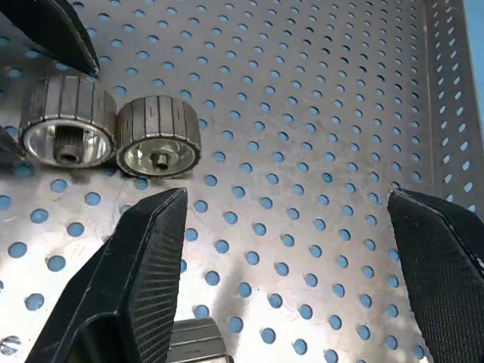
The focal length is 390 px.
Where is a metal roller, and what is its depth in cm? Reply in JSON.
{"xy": [67, 113], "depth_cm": 13.7}
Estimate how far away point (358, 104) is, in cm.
25.7
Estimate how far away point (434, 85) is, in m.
0.294
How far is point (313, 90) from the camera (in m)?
0.248
